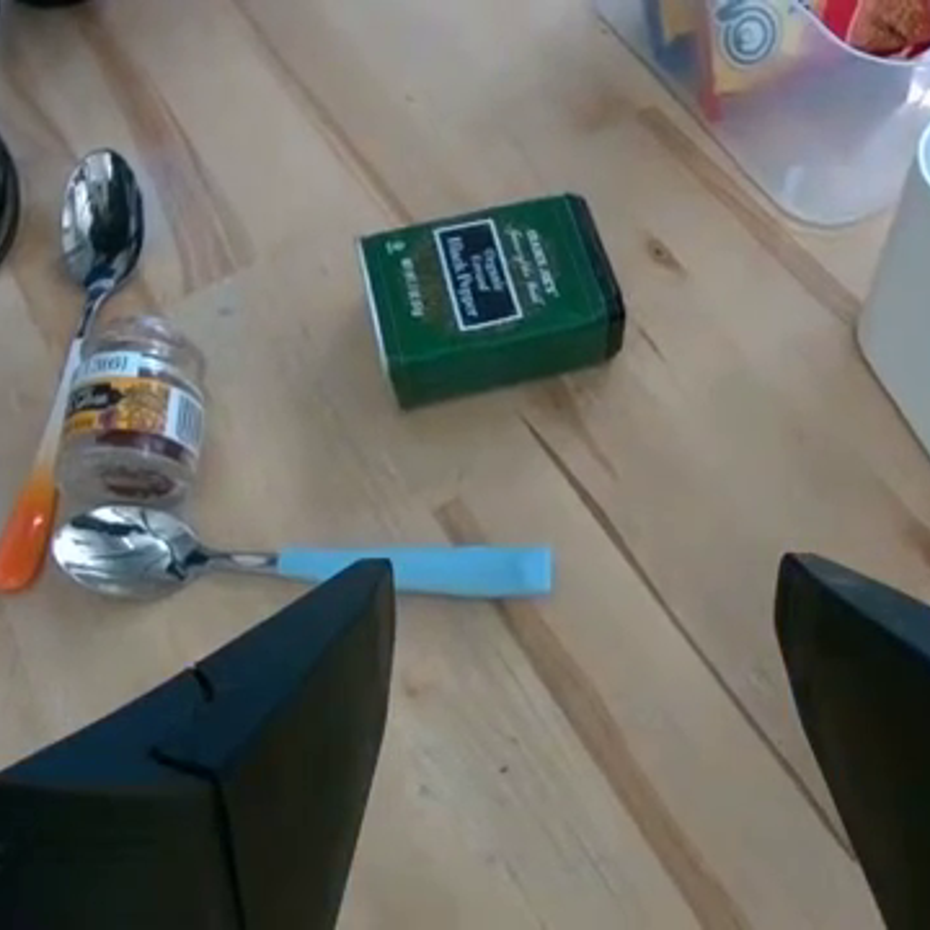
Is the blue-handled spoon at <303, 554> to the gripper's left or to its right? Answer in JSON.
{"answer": "left"}

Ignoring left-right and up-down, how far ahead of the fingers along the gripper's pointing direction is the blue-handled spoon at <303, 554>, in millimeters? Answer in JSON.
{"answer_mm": 143}

